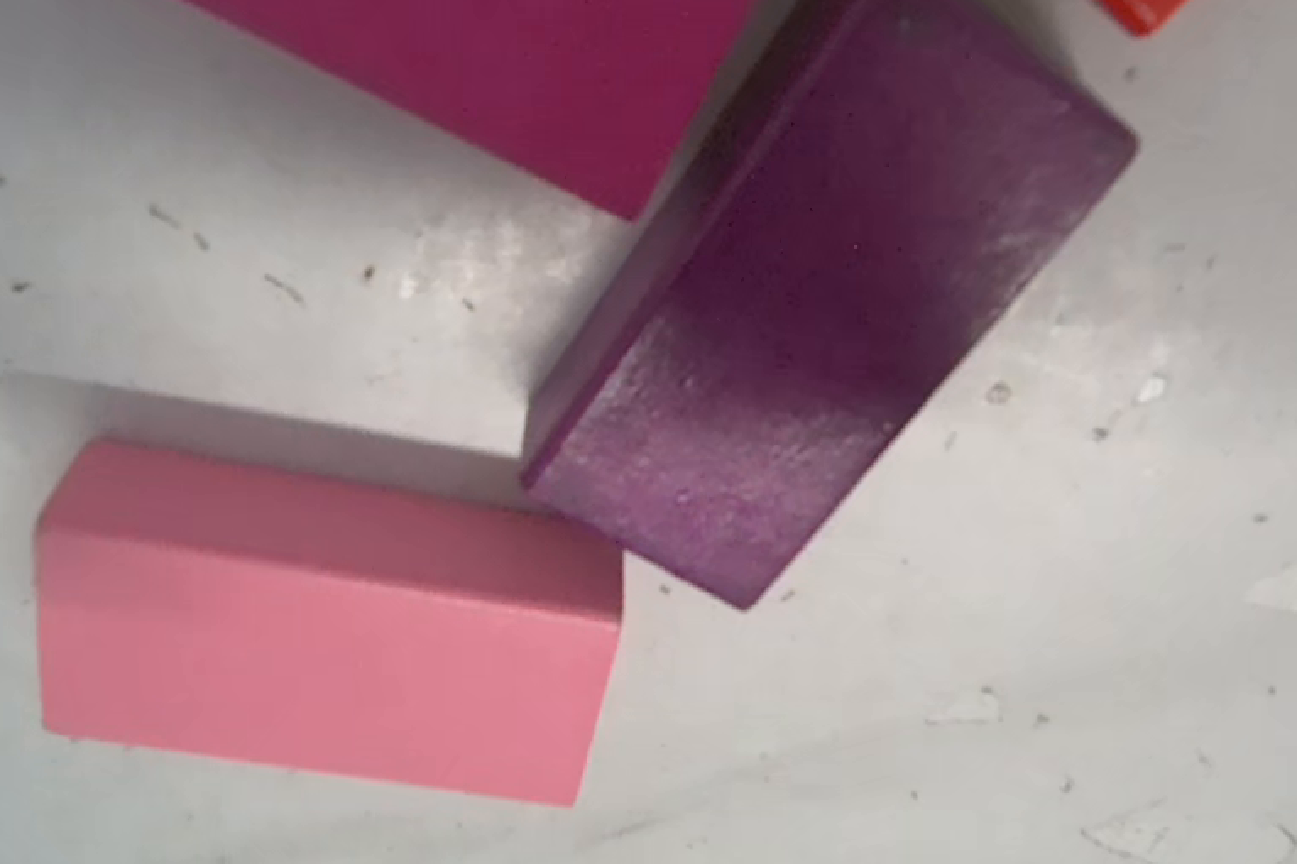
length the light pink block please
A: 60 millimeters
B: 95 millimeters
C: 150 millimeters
A
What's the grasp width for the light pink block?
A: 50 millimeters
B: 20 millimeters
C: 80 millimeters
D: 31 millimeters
D
